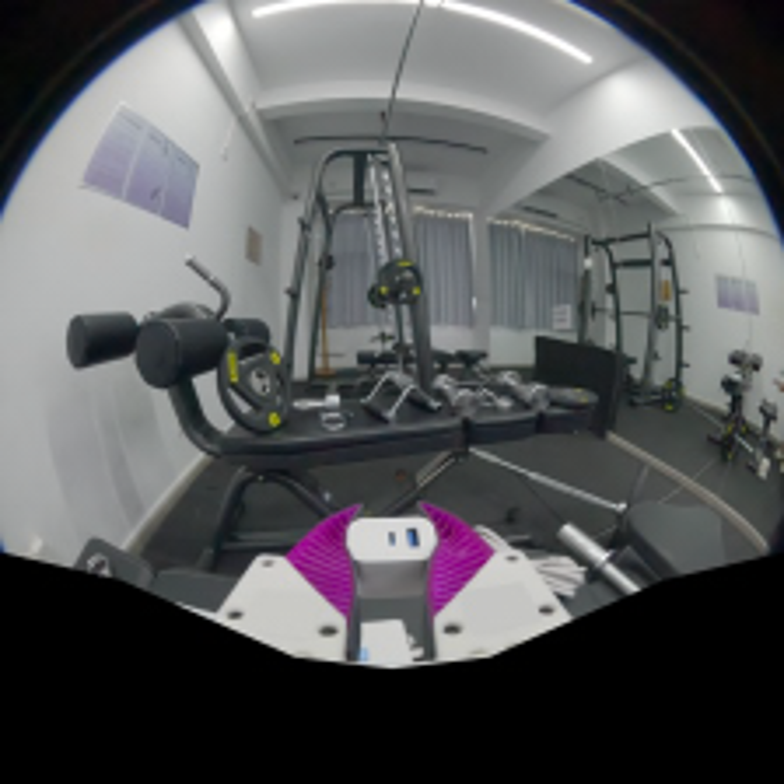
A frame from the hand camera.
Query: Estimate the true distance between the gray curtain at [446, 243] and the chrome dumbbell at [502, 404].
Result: about 4059 mm
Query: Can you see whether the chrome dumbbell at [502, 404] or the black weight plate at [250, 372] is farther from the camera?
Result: the chrome dumbbell
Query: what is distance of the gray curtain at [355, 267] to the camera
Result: about 4166 mm
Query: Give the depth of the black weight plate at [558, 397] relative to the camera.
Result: about 872 mm
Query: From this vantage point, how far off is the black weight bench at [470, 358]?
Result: about 2824 mm
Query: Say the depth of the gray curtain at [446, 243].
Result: about 4212 mm
